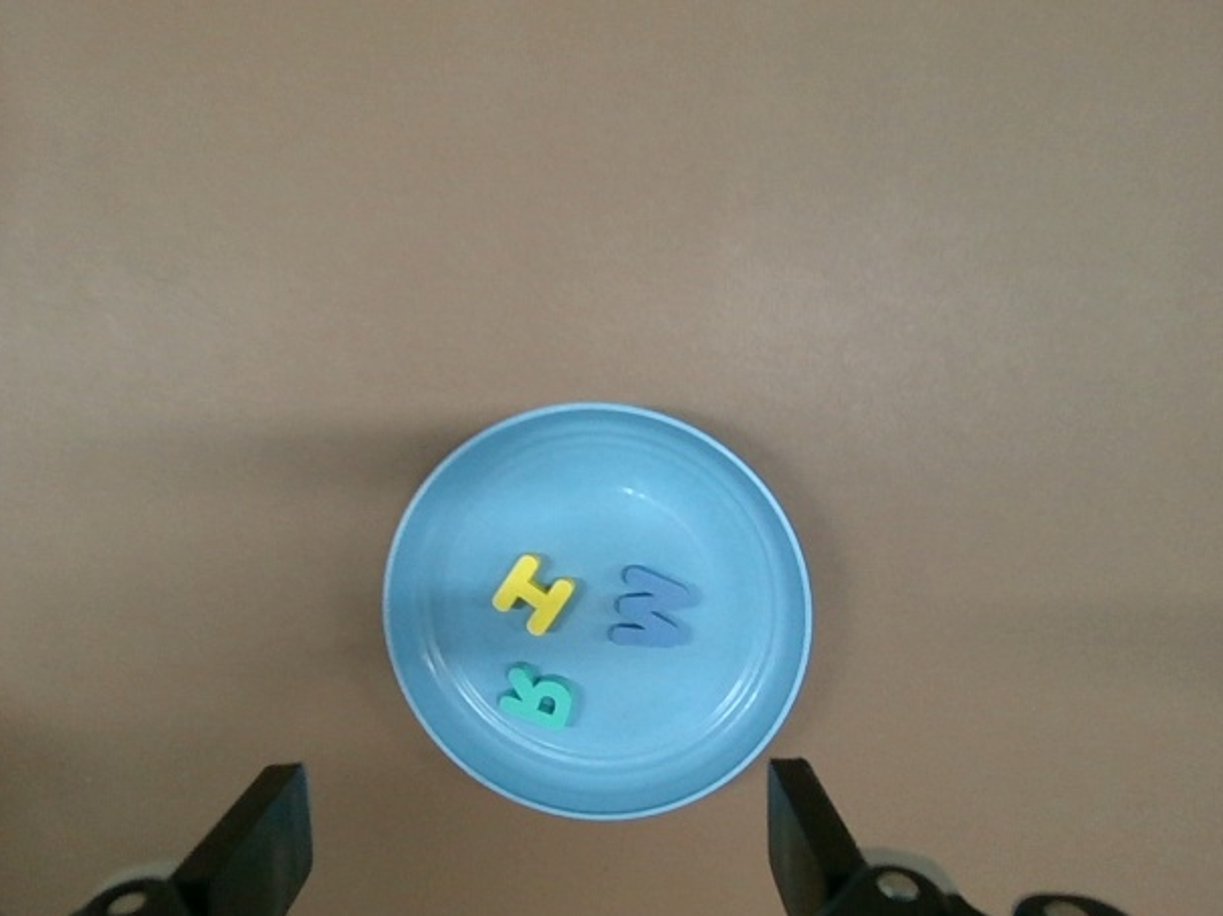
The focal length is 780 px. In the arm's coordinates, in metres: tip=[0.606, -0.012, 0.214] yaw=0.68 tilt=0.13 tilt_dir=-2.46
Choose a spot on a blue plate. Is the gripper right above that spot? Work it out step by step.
Blue plate: at (660, 676)
Going straight down, the gripper lands at: (624, 561)
Gap right in the image ≈ 0.017 m
Gap up in the image ≈ -0.056 m
Image right, in the arm's axes = (cos(yaw), sin(yaw)) = (cos(0.68), sin(0.68)) = (0.778, 0.629)
Image up, in the arm's axes = (-sin(yaw), cos(yaw)) = (-0.629, 0.778)
Move = gap right × image right + gap up × image up = 0.017 × (0.778, 0.629) + (-0.056) × (-0.629, 0.778) = (0.048, -0.033) m
Target = tip + move = (0.606, -0.012) + (0.048, -0.033) = (0.654, -0.045) m
Length of the move = √(0.048² + (-0.033)²) = 0.058 m
Lined up (within 0.02 m)? 0.058 ≥ 0.02, so no
